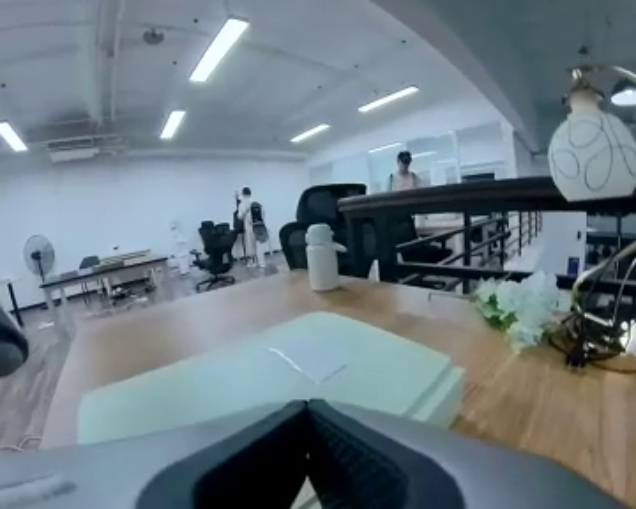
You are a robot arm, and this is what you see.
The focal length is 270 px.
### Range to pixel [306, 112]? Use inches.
Approx. 227.1 in

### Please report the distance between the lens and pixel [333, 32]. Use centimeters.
Approx. 333.2 cm

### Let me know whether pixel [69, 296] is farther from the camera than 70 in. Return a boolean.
True

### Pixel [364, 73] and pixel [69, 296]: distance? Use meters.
Approx. 7.160 m

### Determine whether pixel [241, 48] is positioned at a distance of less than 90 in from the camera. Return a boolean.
False

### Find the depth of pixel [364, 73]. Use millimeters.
Approx. 4502 mm

